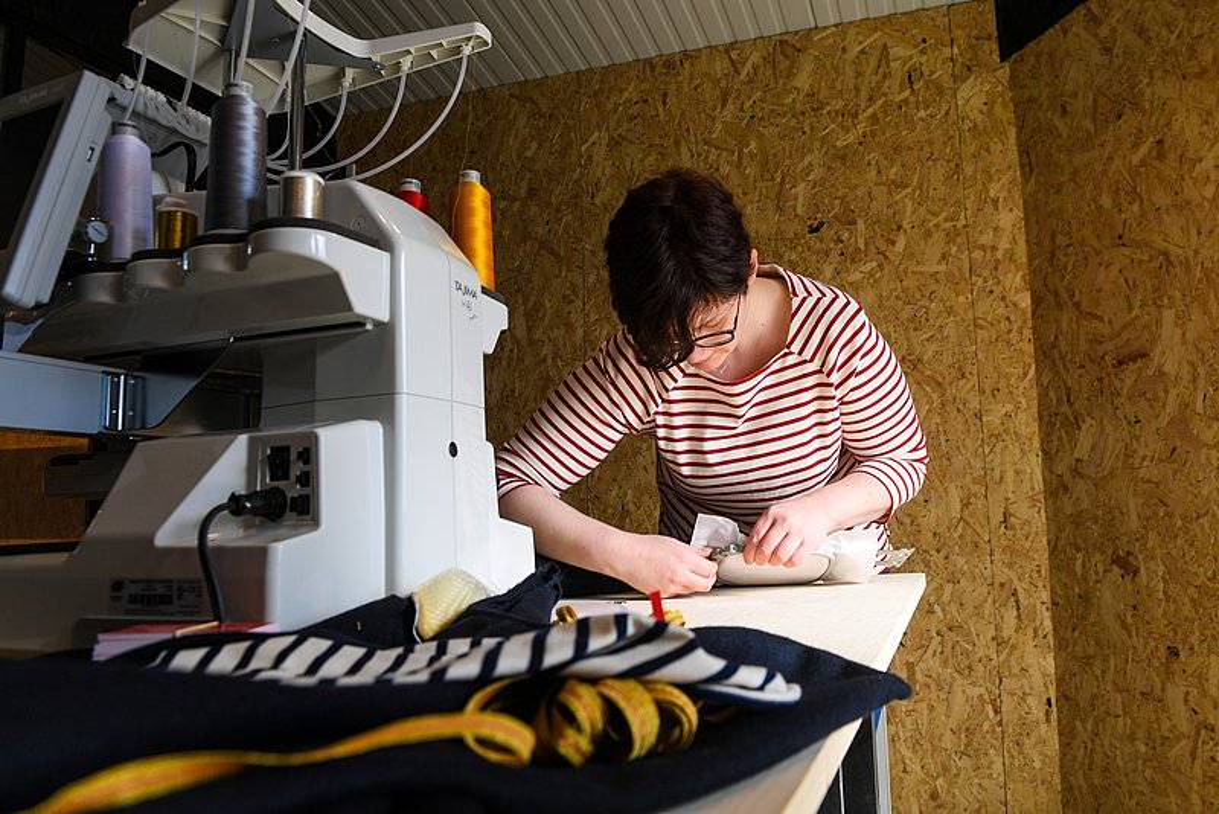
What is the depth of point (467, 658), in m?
0.45
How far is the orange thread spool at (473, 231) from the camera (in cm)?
116.7
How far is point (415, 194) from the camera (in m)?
1.11
